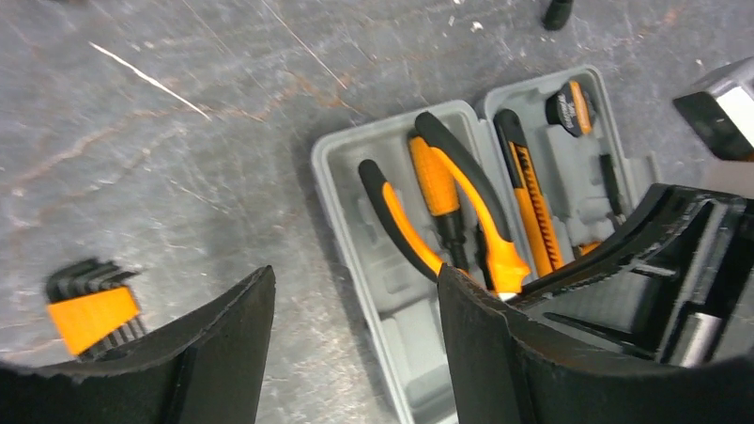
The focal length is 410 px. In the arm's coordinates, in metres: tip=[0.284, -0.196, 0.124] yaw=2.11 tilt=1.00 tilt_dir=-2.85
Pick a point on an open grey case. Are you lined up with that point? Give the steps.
Open grey case: pixel (384, 281)
Where the gripper would land if lowered straight down: (294, 269)
Offset right in the picture ≈ 0.058 m
Offset up in the picture ≈ -0.009 m
Picture right, in the arm's axes = (cos(yaw), sin(yaw)) = (cos(2.11), sin(2.11)) = (-0.513, 0.858)
Picture up, in the arm's axes = (-sin(yaw), cos(yaw)) = (-0.858, -0.513)
Move = offset right · picture right + offset up · picture up = 0.058 · (-0.513, 0.858) + (-0.009) · (-0.858, -0.513) = (-0.022, 0.054) m
Goal = tip + move = (0.284, -0.196) + (-0.022, 0.054) = (0.262, -0.142) m
Distance to move = √((-0.022)² + 0.054²) = 0.058 m
Lined up (within 0.02 m)? 0.058 ≥ 0.02, so no
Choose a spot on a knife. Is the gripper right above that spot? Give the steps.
Knife: pixel (532, 202)
Where the gripper would land if lowered straight down: (294, 269)
Offset right in the picture ≈ 0.171 m
Offset up in the picture ≈ 0.046 m
Picture right, in the arm's axes = (cos(yaw), sin(yaw)) = (cos(2.11), sin(2.11)) = (-0.513, 0.858)
Picture up, in the arm's axes = (-sin(yaw), cos(yaw)) = (-0.858, -0.513)
Move = offset right · picture right + offset up · picture up = 0.171 · (-0.513, 0.858) + 0.046 · (-0.858, -0.513) = (-0.127, 0.123) m
Goal = tip + move = (0.284, -0.196) + (-0.127, 0.123) = (0.157, -0.073) m
Distance to move = √((-0.127)² + 0.123²) = 0.177 m
Lined up (within 0.02 m)? 0.177 ≥ 0.02, so no
